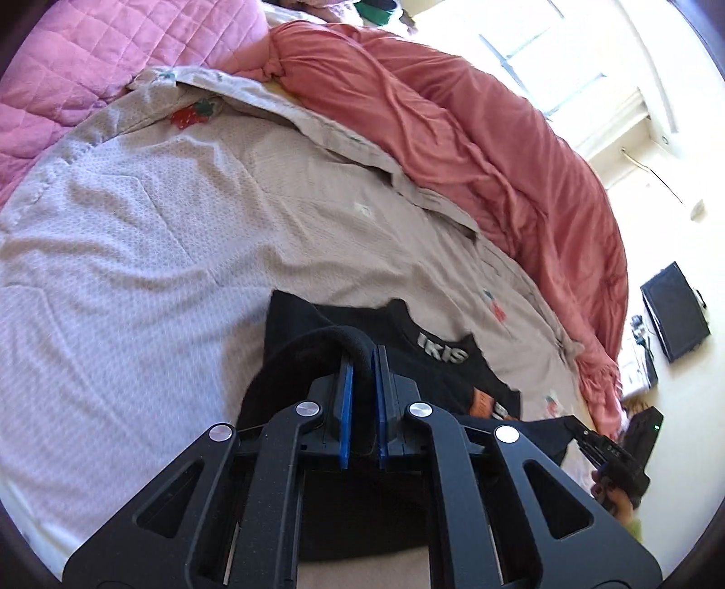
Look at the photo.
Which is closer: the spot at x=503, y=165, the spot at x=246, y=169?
Depth-wise, of the spot at x=503, y=165 and the spot at x=246, y=169, the nearer is the spot at x=246, y=169.
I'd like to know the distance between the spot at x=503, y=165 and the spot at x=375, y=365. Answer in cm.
The vector from the spot at x=503, y=165 to the spot at x=375, y=365 has a length of 60.5 cm.
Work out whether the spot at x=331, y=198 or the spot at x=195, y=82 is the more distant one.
Of the spot at x=331, y=198 and the spot at x=195, y=82, the more distant from the viewpoint is the spot at x=331, y=198.
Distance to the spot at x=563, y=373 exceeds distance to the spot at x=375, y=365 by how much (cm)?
Subtracting the depth of the spot at x=375, y=365 from that of the spot at x=563, y=373 gives 56.2 cm.
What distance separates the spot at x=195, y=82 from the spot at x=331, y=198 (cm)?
A string stretched from the spot at x=195, y=82 to the spot at x=331, y=198 would measure 22.6 cm.
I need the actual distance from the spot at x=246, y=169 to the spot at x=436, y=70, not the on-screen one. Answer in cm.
The spot at x=436, y=70 lies at a distance from the spot at x=246, y=169 of about 47.5 cm.
